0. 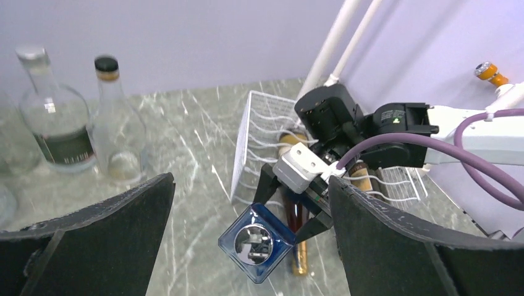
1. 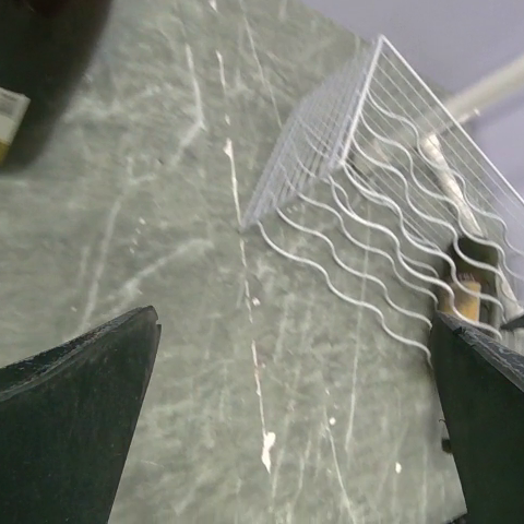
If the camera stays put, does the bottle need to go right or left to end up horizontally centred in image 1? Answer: Right.
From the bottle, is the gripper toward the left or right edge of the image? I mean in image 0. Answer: Right.
